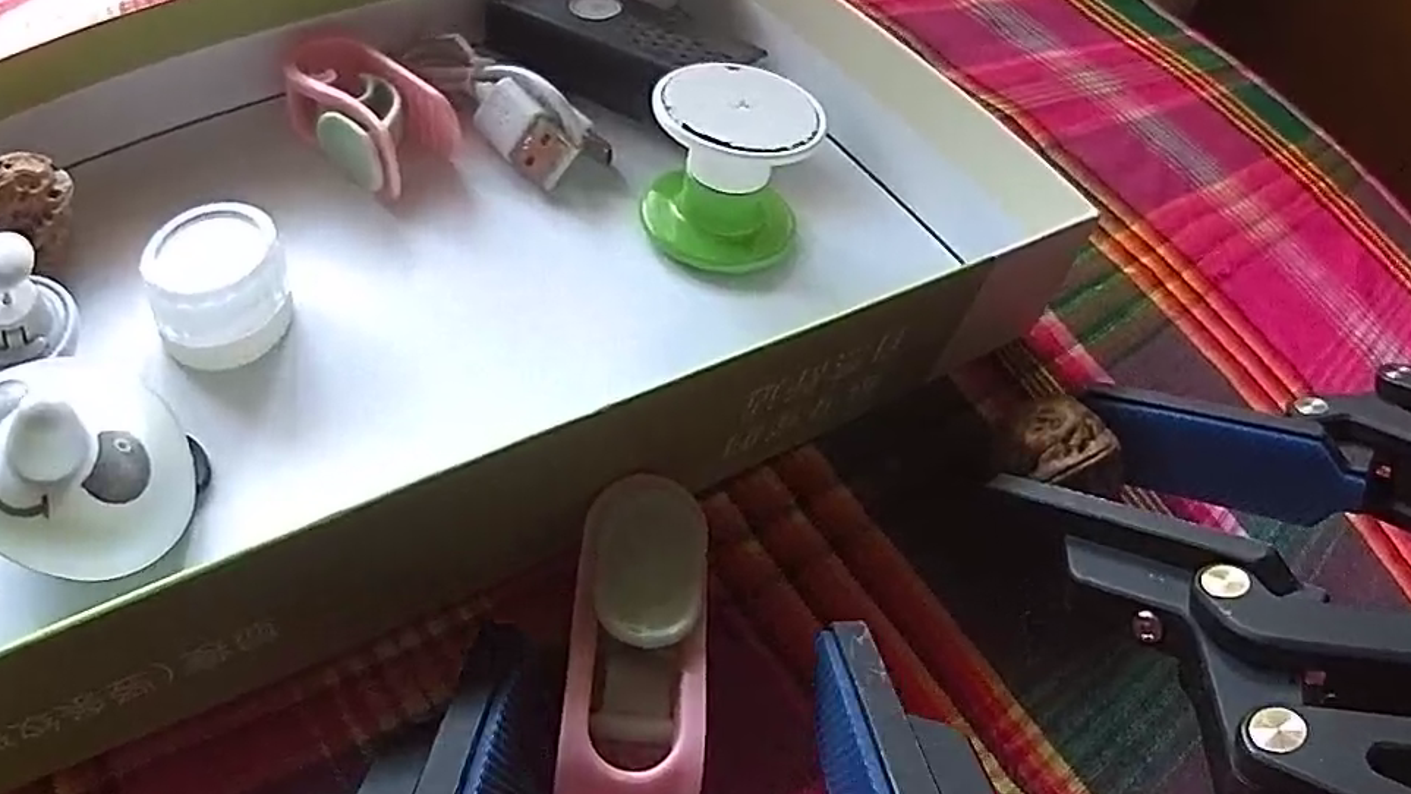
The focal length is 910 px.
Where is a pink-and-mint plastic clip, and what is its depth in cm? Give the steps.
Pixel: (633, 676)
Opposite edges: (568, 653), (705, 667)
Size in pixels = sqrt((705 - 568)**2 + (667 - 653)**2) = 138 px
True size ~ 1.7 cm
Depth = focal length * true size / size in pixels = 910 * 1.7 / 138 = 11.2 cm
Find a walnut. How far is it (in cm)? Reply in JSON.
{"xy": [22, 192], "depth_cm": 13.6}
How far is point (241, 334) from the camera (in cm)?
14.4
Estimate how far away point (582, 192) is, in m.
0.19
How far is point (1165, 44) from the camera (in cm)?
32.1
